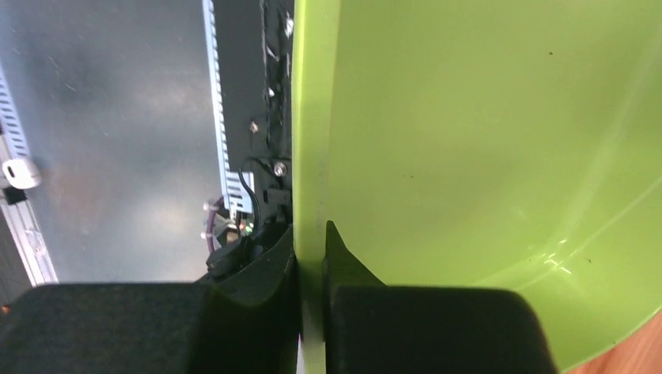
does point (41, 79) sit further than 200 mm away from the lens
Yes.
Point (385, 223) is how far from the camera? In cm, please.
18.7 cm.
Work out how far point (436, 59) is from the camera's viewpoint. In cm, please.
16.3 cm.
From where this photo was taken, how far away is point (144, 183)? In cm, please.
43.7 cm.
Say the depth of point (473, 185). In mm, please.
204 mm.
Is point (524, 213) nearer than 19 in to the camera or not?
Yes.
